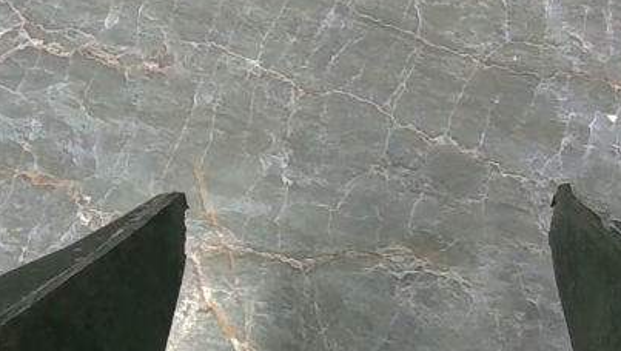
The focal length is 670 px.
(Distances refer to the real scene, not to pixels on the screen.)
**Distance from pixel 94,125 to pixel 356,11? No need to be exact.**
95 millimeters

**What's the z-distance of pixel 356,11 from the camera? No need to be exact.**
228 millimeters

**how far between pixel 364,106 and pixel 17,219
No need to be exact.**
114 millimeters

